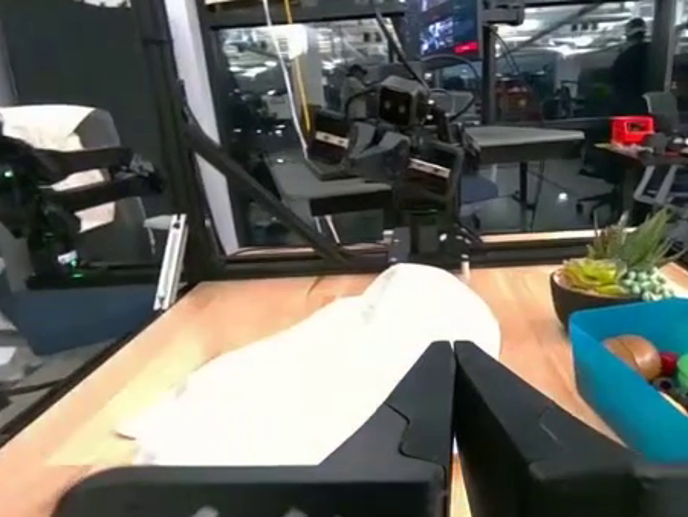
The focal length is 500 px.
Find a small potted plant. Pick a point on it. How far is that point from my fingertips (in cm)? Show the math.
Where the fingertips would meet: at (458, 361), depth ≈ 10.9 cm
Small potted plant: at (612, 277), depth ≈ 49.5 cm
Ahead = object depth − fingertip depth = 49.5 − 10.9 = 38.6 cm
Right of the fingertips ≈ 19.0 cm
Down from the fingertips ≈ -1.7 cm
Distance = √(ahead² + right² + down²) = √(38.6² + 19.0² + (-1.7)²) = 43.1 cm
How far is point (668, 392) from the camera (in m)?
0.380
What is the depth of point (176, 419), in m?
0.423
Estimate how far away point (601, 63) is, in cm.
348.9
